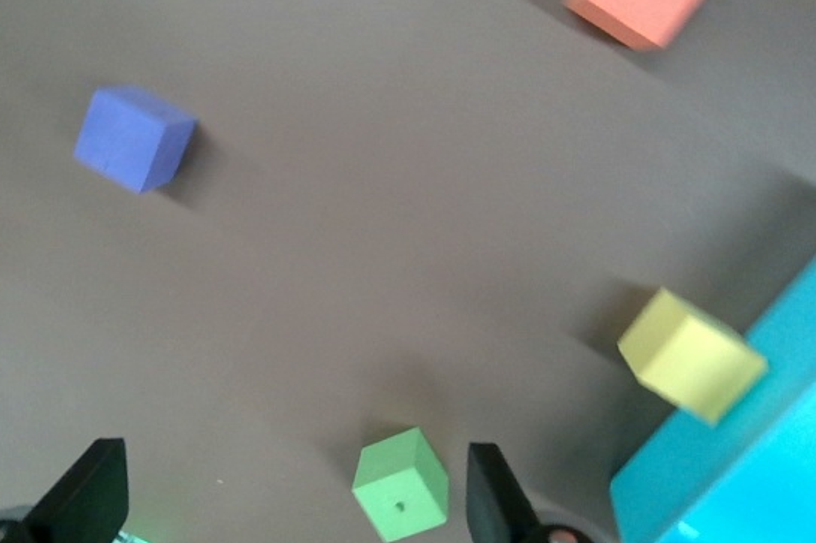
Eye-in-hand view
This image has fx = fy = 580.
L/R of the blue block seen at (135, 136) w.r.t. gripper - Left
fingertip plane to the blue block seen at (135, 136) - 0.293 m
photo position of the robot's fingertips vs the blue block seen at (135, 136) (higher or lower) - Lower
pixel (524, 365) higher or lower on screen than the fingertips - Higher
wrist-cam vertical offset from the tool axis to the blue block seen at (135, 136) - Up by 0.109 m
